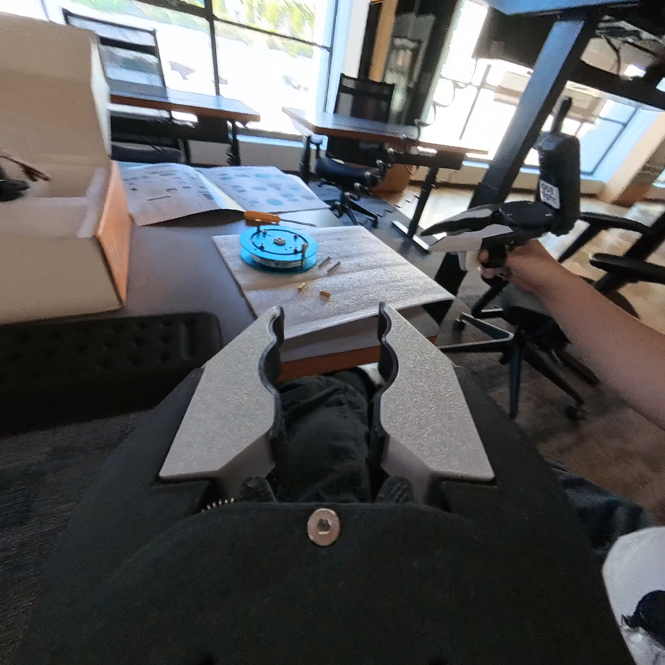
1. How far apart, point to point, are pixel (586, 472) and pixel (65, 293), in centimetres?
155.4 centimetres
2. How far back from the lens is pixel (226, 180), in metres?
0.690 metres
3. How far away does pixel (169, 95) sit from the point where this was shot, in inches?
52.1 inches
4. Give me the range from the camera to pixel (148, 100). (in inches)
44.4 inches
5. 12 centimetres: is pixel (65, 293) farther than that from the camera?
Yes
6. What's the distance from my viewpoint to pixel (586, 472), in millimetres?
1050 millimetres
